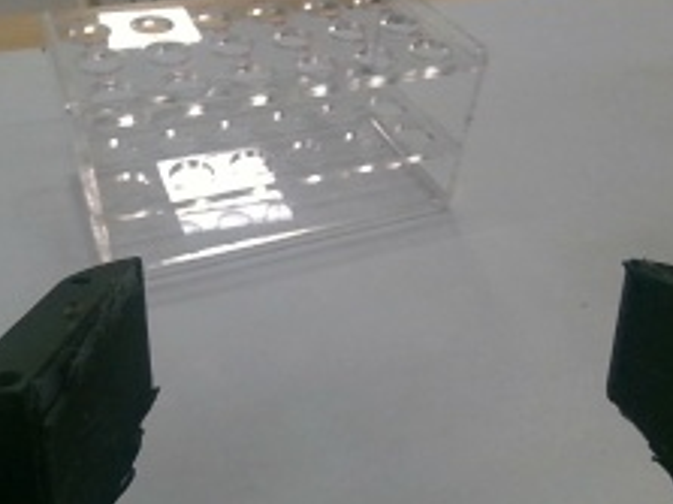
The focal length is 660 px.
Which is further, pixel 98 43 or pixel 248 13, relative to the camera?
pixel 248 13

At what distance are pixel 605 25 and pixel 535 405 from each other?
35.1 cm

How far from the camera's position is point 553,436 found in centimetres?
21.3

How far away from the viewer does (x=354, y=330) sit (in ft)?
0.79

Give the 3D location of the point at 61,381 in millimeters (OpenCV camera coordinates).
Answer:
(-29, 14, 68)

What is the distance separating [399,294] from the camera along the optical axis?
25.7cm

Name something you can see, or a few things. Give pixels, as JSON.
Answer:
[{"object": "clear rack", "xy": [264, 122]}]

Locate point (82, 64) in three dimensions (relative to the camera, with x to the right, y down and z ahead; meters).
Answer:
(-0.089, -0.065, 0.230)

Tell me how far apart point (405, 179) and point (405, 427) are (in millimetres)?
113

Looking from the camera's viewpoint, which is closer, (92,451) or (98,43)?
(92,451)

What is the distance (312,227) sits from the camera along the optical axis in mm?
281

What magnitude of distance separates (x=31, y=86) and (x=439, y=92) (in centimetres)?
23.0

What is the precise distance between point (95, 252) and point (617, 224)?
0.23 m

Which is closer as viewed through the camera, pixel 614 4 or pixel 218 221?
pixel 218 221

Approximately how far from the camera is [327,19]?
270 millimetres

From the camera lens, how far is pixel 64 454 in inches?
2.62

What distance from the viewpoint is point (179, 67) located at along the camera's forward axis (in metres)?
0.23

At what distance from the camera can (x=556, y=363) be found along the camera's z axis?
0.24 metres
